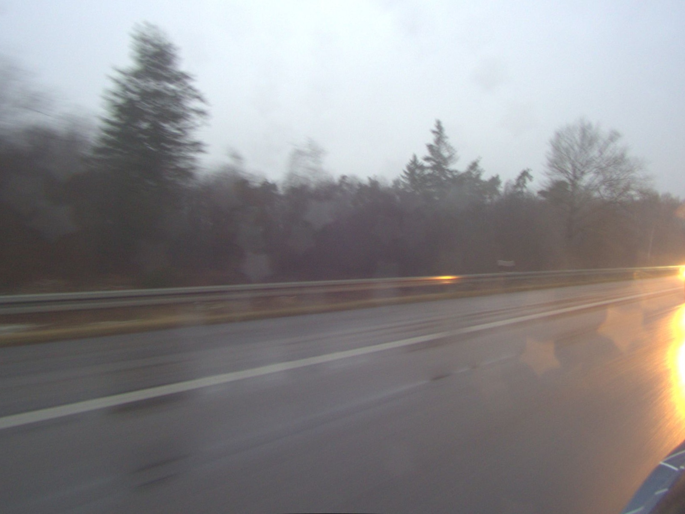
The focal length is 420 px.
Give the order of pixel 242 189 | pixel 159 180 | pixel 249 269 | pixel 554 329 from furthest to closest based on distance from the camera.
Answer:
1. pixel 159 180
2. pixel 242 189
3. pixel 249 269
4. pixel 554 329

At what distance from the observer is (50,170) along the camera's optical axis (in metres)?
26.2

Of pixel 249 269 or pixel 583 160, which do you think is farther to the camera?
pixel 583 160

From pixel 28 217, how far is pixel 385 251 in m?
22.2

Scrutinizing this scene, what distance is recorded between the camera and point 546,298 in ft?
49.0

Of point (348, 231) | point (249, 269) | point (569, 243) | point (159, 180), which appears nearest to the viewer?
point (249, 269)

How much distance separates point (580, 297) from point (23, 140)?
2814cm

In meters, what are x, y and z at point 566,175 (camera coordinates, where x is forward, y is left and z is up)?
(47.11, -24.53, 8.55)

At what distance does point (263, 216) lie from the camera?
46030 mm

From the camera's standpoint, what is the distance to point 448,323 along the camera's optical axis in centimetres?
932

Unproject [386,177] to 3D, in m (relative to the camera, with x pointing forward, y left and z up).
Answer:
(72.29, -7.45, 13.05)

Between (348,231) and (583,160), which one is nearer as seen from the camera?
(348,231)

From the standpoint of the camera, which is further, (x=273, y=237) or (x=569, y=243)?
(x=569, y=243)

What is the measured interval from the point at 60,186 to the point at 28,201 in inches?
111

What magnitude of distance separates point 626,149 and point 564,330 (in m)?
50.6

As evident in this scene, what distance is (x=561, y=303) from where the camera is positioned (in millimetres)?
13358

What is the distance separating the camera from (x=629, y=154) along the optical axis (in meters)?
45.9

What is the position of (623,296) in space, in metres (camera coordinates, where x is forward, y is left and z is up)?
(15.84, -10.29, -1.39)

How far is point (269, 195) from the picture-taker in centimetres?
4497

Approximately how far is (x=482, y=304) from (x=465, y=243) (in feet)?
80.2

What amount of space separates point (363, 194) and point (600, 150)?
2895 centimetres

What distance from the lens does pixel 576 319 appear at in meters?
10.1

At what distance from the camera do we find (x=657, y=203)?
48537 mm
